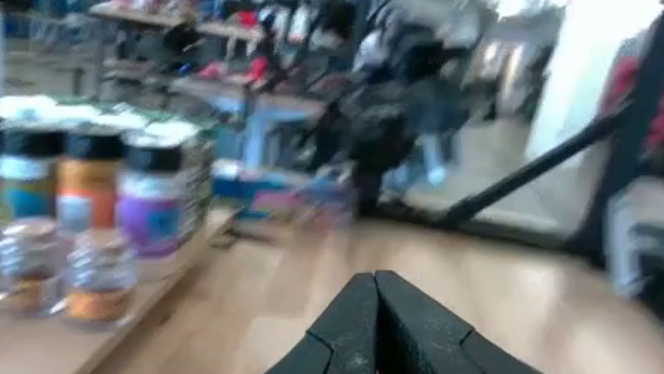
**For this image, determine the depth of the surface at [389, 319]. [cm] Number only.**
8.4

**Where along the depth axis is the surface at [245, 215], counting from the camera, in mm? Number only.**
666

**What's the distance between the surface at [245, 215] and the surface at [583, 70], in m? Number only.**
3.475

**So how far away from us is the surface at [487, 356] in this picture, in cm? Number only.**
6.4

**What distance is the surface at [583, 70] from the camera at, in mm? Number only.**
3441

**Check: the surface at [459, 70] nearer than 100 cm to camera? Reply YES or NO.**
YES.

